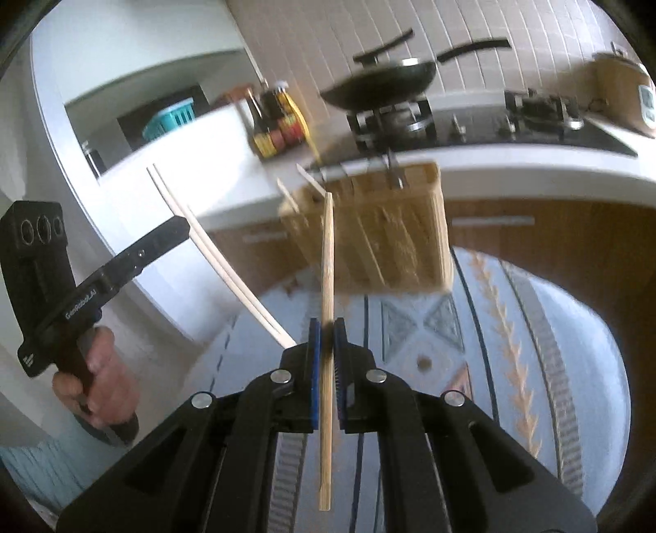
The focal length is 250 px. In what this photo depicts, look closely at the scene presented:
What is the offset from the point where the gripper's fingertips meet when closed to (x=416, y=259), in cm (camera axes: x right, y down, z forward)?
(9.8, -4.5, 13.7)

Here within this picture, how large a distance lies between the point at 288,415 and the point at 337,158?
0.506m

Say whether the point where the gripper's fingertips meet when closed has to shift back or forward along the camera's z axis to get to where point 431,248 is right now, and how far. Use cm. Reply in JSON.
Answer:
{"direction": "forward", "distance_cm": 11.9}

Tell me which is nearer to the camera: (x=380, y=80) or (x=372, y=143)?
(x=380, y=80)

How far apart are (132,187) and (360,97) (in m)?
0.571

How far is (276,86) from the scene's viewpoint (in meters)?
0.727

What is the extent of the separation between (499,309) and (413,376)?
0.126m

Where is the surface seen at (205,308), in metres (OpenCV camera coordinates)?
(-0.347, 0.119, 0.658)

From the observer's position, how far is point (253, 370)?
1.049 ft

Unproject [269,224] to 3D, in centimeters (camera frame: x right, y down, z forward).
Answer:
(-12.6, -9.4, 53.5)

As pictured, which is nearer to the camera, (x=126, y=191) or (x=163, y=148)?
(x=126, y=191)

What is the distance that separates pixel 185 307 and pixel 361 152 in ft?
1.904

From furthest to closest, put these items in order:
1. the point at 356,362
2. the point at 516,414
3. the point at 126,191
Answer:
1. the point at 126,191
2. the point at 516,414
3. the point at 356,362

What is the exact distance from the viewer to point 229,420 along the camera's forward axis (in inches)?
2.45

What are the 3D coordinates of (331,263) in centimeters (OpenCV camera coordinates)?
(0.3, -0.3, 15.1)

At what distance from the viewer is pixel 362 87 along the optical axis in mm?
416

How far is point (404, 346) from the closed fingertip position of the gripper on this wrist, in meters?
0.166

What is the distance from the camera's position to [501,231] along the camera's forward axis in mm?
328

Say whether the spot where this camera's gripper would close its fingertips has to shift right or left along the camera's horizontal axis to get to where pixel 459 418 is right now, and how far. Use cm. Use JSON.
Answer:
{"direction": "right", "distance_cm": 3.8}

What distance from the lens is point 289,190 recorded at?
17.90 inches

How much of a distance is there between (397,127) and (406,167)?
0.330 m

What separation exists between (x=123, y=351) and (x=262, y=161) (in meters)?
0.866

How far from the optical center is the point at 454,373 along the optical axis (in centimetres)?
21.3

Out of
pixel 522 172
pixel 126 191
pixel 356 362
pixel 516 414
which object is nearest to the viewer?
pixel 356 362

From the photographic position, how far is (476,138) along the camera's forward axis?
0.343 metres

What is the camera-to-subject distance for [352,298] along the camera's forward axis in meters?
0.346

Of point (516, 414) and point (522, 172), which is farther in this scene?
point (522, 172)
